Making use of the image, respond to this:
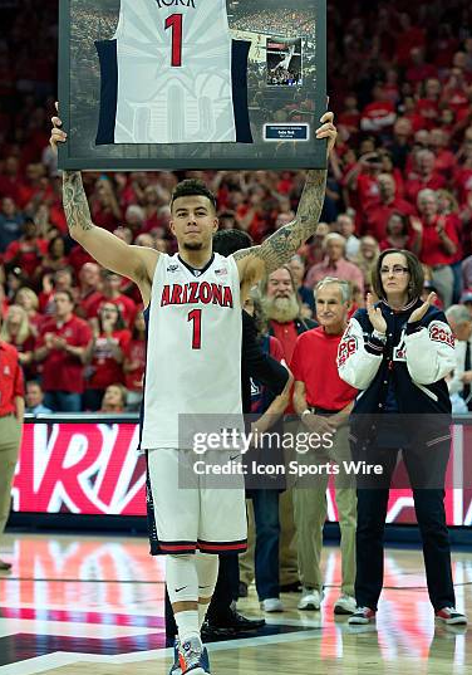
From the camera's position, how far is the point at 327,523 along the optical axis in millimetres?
12933

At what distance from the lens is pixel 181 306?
665cm

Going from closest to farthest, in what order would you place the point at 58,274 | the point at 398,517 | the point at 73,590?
the point at 73,590 → the point at 398,517 → the point at 58,274

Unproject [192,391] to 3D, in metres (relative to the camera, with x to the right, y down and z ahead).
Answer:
(-0.21, 0.26, 6.57)

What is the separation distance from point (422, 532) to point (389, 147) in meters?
9.83

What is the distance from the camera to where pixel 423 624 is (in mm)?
8466

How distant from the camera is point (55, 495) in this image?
13.8 m

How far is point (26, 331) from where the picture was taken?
15.9 m

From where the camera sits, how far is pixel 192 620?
256 inches

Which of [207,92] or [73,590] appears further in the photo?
[73,590]

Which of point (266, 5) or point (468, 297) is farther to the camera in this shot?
point (468, 297)

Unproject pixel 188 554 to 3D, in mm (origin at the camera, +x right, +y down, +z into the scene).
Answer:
(-224, 1034, 6564)

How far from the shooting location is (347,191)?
1690 centimetres

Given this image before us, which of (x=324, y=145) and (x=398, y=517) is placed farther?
(x=398, y=517)

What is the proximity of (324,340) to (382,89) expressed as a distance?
10.0m

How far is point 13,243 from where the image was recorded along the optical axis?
18.8 metres

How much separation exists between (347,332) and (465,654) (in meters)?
2.12

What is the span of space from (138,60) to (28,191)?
13714mm

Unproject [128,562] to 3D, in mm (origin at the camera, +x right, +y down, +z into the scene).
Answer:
(-908, 1901, 11662)

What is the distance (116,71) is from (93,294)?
9.55 m

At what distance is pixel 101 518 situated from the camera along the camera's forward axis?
13.7 meters

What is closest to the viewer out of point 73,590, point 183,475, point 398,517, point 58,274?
point 183,475

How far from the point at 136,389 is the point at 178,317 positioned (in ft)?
26.9
